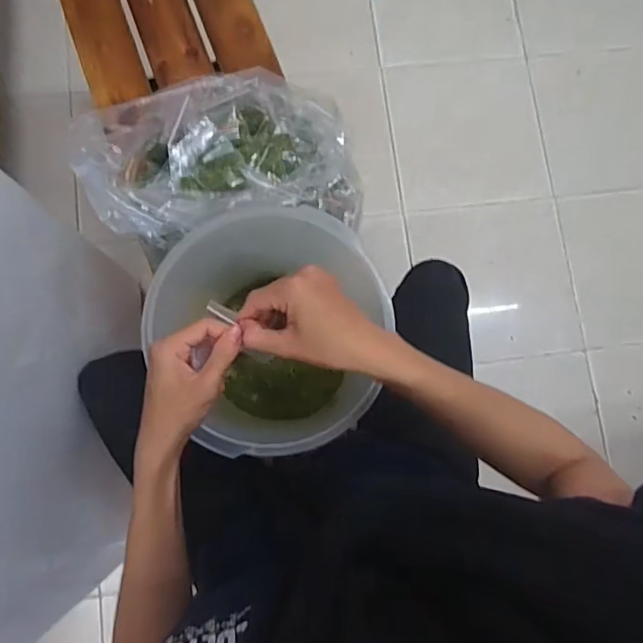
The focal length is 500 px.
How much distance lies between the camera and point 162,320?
1.735 ft

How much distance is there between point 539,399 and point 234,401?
833 mm

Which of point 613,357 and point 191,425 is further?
point 613,357

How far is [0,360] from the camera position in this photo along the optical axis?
0.578 metres

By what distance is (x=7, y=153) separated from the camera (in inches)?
51.22

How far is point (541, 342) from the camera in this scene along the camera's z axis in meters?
1.242

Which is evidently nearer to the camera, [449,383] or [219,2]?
[449,383]

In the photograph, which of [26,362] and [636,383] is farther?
[636,383]

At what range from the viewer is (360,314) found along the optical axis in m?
0.405

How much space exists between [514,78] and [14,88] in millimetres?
1334

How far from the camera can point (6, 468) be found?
566mm

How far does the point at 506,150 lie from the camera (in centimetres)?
147.7

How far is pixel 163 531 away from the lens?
0.391 meters

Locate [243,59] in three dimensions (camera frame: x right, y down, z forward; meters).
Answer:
(-0.127, -0.427, 0.825)

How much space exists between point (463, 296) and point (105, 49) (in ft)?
2.302

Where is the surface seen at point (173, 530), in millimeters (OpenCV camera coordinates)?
(-119, 167, 401)

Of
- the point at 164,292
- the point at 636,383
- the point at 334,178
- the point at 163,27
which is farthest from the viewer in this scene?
the point at 636,383

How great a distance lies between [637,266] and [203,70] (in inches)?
55.53

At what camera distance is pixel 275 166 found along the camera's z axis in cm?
67.5

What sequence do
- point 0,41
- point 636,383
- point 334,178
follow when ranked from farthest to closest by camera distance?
point 636,383 > point 0,41 > point 334,178

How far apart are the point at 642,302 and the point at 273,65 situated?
4.381 ft

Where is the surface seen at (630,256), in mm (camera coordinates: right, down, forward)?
(968, -204, 1583)

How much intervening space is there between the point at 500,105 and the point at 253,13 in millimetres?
926
